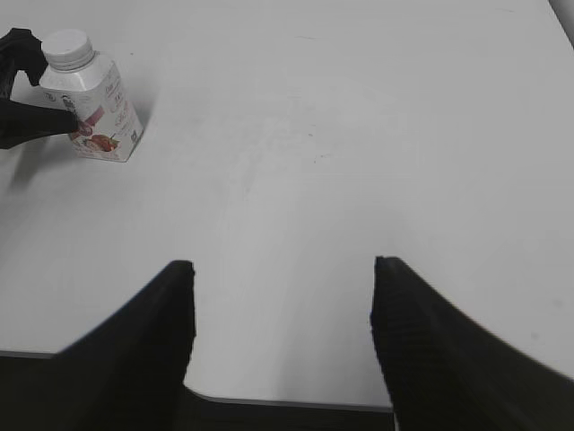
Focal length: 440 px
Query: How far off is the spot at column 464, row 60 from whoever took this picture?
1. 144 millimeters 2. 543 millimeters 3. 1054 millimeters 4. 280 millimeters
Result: 2.
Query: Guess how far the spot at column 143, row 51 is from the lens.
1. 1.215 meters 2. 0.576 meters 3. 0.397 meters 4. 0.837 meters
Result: 2.
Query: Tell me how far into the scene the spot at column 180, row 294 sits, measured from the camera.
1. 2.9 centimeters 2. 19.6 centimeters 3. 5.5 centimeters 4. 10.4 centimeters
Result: 4.
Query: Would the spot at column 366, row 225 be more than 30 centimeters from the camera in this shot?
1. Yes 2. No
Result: 1.
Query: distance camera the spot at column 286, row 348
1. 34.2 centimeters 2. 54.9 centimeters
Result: 1.
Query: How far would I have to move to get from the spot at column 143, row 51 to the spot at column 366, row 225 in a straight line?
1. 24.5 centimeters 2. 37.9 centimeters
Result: 2.
